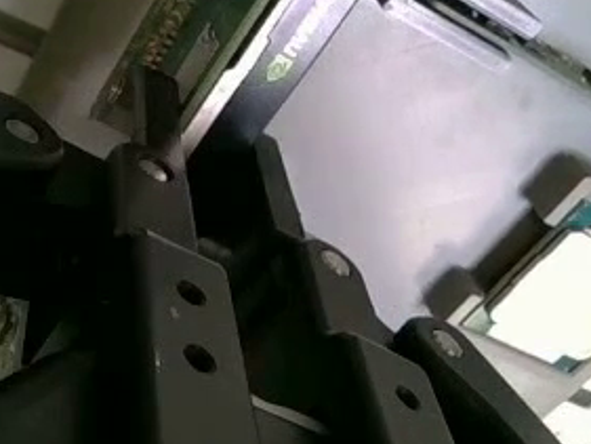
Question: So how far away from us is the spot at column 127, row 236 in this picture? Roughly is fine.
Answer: 10 centimeters

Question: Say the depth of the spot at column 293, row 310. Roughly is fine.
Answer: 11 centimeters

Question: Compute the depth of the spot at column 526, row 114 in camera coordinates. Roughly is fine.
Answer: 24 centimeters

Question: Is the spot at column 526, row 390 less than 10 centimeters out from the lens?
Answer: No

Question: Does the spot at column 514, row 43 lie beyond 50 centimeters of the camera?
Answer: No

